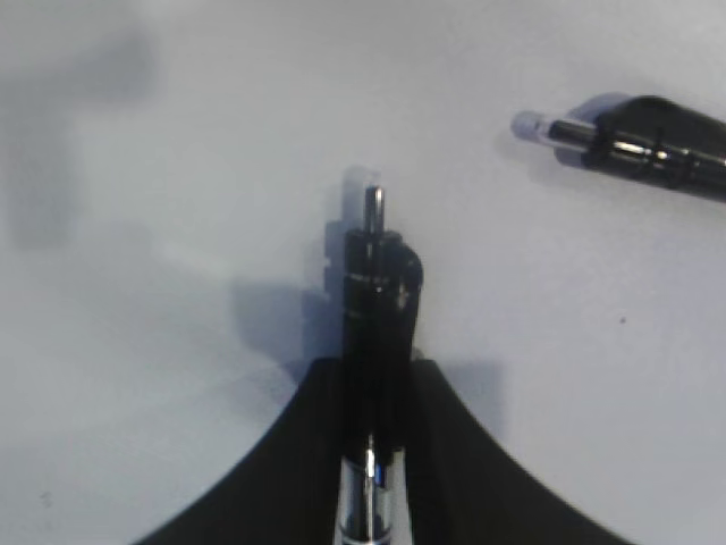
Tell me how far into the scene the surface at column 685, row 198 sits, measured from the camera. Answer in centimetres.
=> 11.7 centimetres
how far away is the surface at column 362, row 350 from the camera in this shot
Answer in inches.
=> 4.4 inches
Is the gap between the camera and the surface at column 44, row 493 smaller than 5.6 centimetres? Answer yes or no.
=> No
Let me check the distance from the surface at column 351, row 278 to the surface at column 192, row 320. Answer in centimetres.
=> 3.5 centimetres
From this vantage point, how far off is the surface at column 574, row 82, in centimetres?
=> 11.0 centimetres
